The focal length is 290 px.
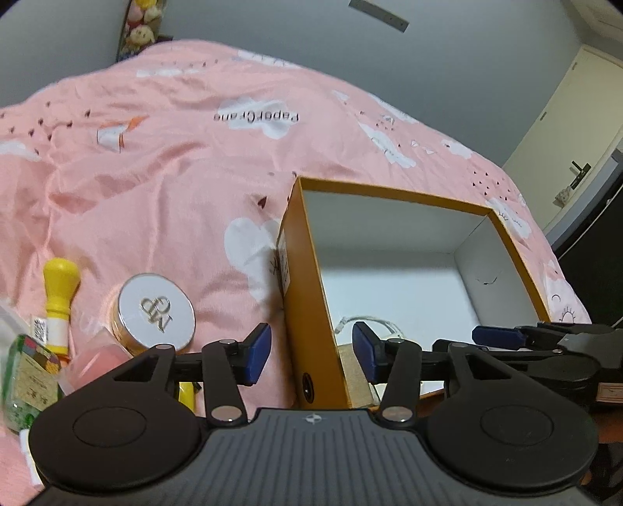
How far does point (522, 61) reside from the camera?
1.43 meters

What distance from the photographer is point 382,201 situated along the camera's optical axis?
12.51 inches

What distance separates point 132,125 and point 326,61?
1.76 metres

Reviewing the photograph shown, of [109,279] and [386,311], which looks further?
[386,311]

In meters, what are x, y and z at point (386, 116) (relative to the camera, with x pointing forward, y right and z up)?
(0.978, 0.278, 0.545)

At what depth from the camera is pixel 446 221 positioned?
0.37m

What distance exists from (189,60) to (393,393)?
94.7 cm

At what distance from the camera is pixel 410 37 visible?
148.2 centimetres

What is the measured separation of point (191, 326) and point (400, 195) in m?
0.26

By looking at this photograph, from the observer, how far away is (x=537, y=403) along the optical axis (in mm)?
51

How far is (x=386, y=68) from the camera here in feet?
5.50

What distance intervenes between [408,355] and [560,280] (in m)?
0.65

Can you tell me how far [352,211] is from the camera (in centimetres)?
32.3

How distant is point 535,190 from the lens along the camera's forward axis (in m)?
1.82

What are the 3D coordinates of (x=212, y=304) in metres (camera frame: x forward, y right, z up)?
(0.257, -0.094, -0.041)

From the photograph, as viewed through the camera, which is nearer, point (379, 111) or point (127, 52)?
point (379, 111)

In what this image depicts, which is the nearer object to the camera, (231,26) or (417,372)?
(417,372)

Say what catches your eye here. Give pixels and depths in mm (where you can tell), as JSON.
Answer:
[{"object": "green bottle", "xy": [27, 373]}, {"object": "yellow-capped bottle", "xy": [60, 295]}, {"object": "round white compact", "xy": [155, 315], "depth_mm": 211}, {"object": "pink quilt", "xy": [155, 187], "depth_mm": 302}]
